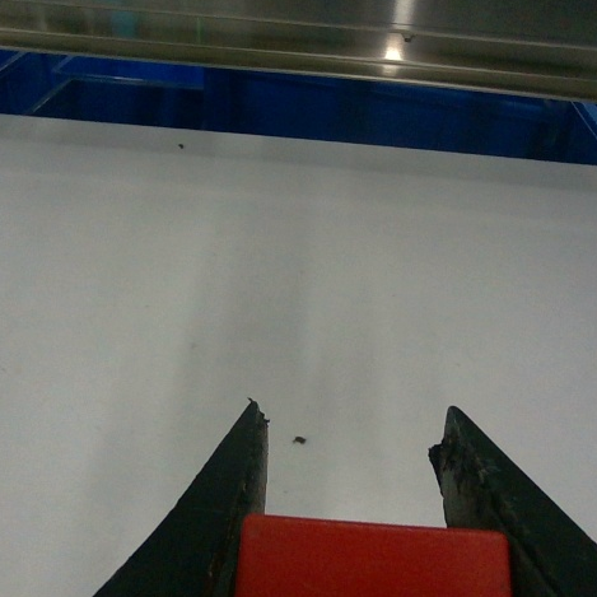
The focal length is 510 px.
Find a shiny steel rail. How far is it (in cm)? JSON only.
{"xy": [503, 54], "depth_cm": 35.6}
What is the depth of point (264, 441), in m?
0.085
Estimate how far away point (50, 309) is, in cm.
32.1
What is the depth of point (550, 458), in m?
0.277
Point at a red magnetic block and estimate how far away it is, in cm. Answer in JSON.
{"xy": [293, 558], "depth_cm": 6.3}
